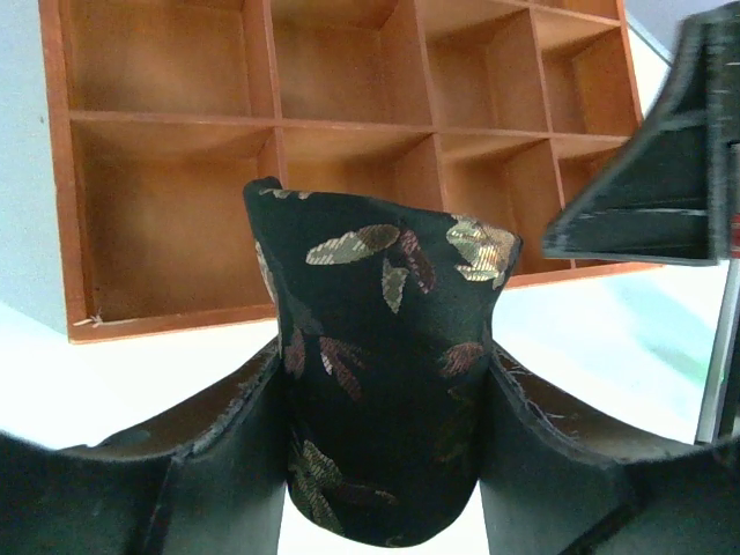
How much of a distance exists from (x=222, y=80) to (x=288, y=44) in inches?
1.79

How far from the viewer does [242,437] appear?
78 mm

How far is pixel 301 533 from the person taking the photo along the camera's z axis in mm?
256

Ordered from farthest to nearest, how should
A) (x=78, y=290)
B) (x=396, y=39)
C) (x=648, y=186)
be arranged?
1. (x=396, y=39)
2. (x=648, y=186)
3. (x=78, y=290)

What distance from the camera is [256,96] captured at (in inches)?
10.03

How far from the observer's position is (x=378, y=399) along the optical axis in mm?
100

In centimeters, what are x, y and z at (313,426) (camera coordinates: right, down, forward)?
(-1.2, 3.1, 10.5)

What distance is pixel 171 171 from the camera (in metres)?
0.25

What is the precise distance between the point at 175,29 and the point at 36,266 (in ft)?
0.45

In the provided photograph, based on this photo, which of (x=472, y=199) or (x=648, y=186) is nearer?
(x=648, y=186)

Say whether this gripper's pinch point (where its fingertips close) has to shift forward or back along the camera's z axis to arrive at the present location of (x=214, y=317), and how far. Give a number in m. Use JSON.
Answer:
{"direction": "forward", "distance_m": 0.057}

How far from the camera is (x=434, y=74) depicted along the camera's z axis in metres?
0.32

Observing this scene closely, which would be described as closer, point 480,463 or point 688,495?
point 688,495

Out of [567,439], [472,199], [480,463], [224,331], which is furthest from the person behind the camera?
[472,199]

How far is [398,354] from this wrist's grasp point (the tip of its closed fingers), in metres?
0.05

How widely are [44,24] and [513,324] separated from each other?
0.29m

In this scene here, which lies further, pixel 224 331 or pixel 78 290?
pixel 224 331

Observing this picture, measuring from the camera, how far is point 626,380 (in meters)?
0.36

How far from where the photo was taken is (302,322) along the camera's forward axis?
10.2 cm

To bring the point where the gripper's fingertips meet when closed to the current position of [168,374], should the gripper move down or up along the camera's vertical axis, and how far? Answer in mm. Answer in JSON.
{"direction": "down", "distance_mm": 28}

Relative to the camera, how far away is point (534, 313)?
335 millimetres

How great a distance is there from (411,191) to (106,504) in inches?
9.87

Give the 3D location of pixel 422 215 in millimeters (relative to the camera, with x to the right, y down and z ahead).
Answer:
(10, -12, 97)

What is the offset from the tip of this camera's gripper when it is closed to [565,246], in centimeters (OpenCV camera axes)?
(9.3, -3.3, 9.4)

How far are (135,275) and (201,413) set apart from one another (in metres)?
0.18

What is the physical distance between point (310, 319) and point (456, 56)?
11.26 inches

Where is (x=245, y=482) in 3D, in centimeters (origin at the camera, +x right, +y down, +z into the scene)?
(-1.9, 3.2, 7.8)
